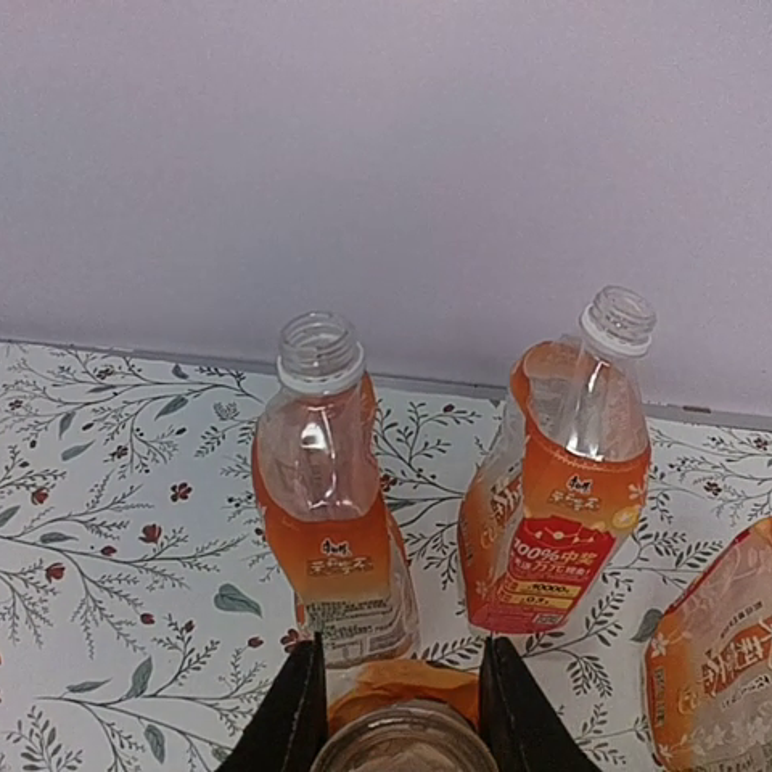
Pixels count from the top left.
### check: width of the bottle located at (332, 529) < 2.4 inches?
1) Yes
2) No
1

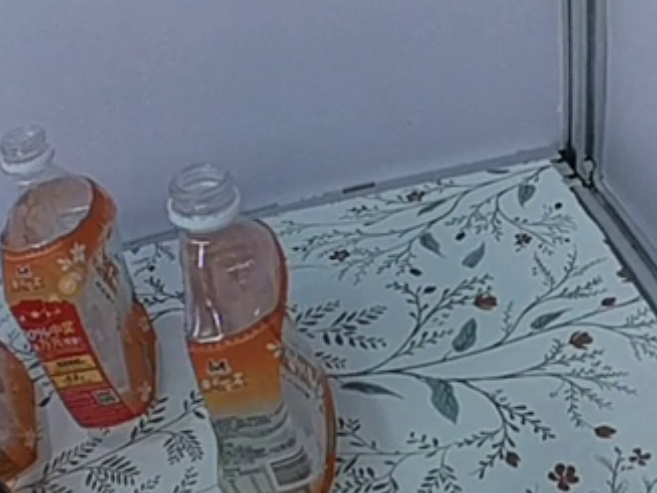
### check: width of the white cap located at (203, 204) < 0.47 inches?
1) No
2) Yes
1

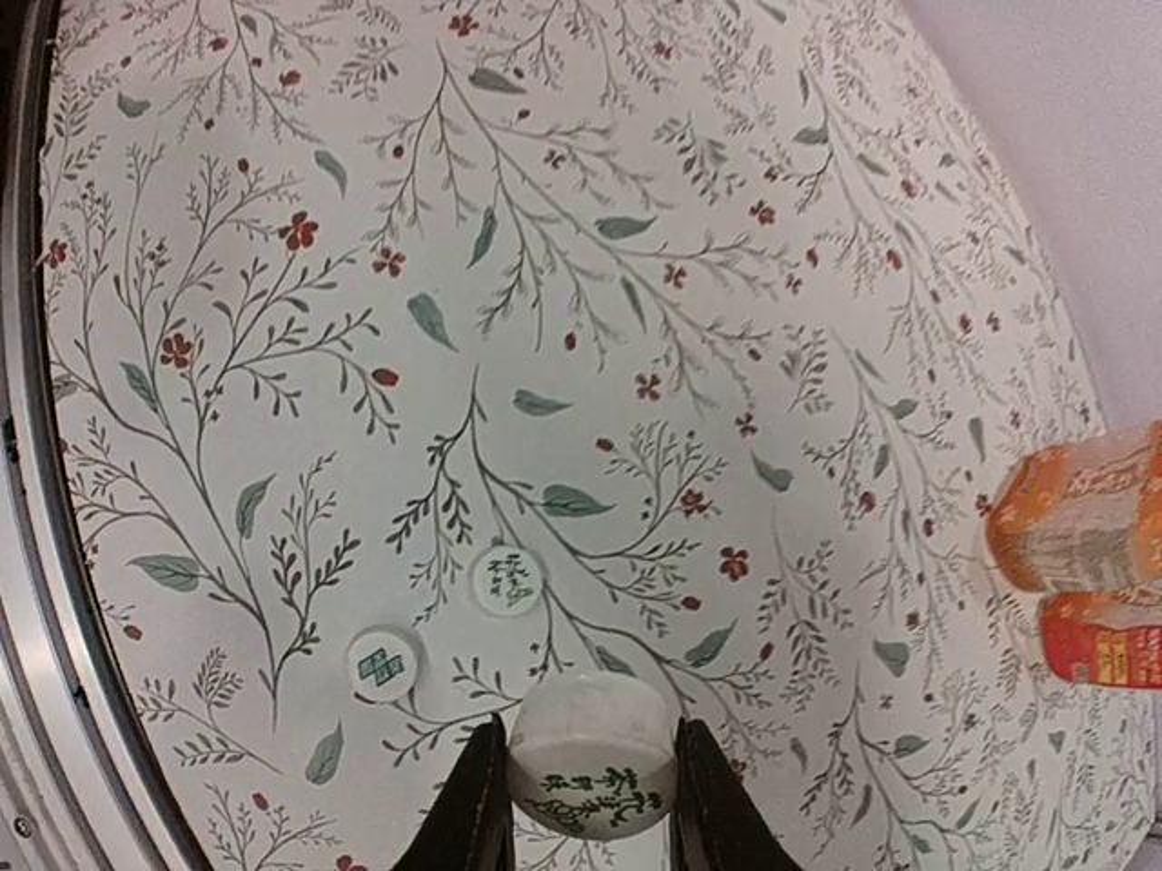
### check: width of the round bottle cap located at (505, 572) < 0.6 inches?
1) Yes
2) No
2

